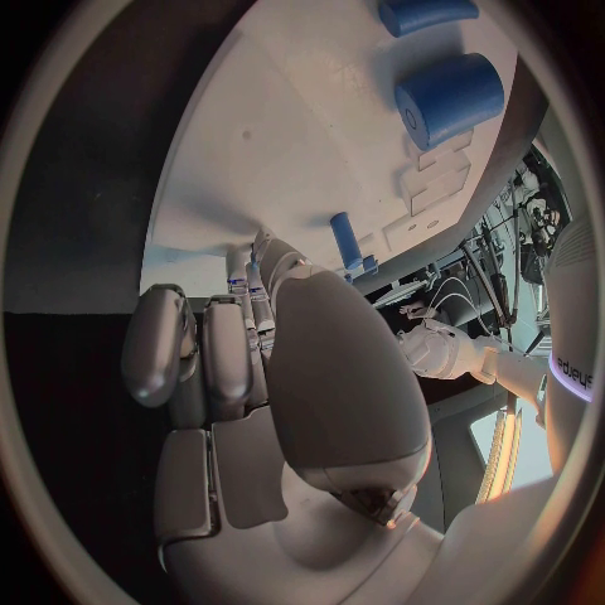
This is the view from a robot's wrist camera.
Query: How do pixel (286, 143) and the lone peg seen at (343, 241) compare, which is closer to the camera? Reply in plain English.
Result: Pixel (286, 143), by the look of it.
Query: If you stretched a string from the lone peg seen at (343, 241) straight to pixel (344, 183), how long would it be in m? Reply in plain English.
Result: Around 0.038 m, point to point.
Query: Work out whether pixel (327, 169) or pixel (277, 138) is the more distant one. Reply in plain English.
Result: Pixel (327, 169) is further.
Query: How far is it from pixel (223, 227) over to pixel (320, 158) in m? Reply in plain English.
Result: My estimate is 0.078 m.
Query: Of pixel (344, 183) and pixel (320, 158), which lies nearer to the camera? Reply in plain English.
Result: Closer: pixel (320, 158)
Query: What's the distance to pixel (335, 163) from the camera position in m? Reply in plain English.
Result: Around 0.101 m.
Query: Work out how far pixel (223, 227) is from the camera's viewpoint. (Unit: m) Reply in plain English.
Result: It's about 0.113 m away.
